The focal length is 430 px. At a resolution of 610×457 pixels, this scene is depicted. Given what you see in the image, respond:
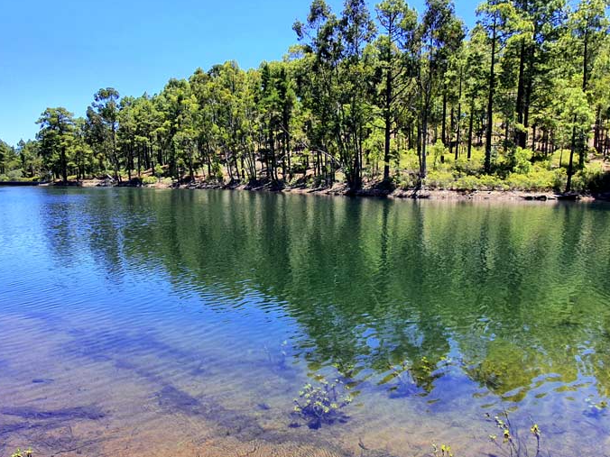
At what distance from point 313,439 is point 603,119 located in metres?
67.8

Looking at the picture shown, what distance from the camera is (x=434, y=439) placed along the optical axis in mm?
8058

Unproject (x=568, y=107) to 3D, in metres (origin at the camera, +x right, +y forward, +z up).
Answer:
(29.52, 50.03, 13.64)

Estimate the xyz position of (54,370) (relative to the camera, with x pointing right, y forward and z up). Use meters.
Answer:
(-6.45, 10.67, -3.67)

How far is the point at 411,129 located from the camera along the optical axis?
77518 mm

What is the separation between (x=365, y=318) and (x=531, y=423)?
644 cm

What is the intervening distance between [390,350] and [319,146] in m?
65.2

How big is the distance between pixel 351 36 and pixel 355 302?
52.2m

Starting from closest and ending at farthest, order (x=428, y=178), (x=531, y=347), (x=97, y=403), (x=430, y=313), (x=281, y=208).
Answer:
(x=97, y=403) → (x=531, y=347) → (x=430, y=313) → (x=281, y=208) → (x=428, y=178)

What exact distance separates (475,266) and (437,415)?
46.7 ft

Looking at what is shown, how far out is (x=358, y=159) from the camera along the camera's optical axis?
66757mm

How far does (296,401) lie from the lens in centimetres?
930

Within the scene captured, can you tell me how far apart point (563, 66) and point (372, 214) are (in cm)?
3752

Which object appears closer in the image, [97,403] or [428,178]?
[97,403]

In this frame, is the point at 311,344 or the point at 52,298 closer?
the point at 311,344

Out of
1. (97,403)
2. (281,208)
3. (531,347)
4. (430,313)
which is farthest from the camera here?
(281,208)

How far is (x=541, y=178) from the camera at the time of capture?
55.1 metres

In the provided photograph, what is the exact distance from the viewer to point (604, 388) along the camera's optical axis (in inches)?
401

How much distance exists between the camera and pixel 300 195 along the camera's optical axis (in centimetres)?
6868

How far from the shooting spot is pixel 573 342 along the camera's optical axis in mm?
12896

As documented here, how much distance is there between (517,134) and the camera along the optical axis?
60.9 metres

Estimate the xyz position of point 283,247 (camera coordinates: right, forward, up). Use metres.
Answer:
(-1.35, 26.50, -1.17)

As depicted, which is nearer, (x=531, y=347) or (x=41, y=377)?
(x=41, y=377)
